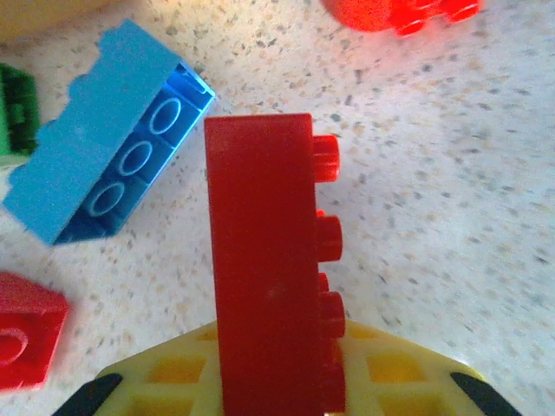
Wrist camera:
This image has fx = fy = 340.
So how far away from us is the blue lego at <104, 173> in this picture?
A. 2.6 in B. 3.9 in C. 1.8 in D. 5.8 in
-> B. 3.9 in
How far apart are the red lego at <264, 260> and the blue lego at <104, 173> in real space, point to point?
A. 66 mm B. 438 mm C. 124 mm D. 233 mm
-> A. 66 mm
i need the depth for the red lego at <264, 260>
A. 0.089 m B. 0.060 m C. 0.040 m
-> B. 0.060 m
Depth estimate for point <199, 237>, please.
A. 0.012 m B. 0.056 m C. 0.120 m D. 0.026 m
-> C. 0.120 m
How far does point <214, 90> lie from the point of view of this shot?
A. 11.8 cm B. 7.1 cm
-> A. 11.8 cm
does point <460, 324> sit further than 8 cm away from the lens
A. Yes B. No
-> A. Yes
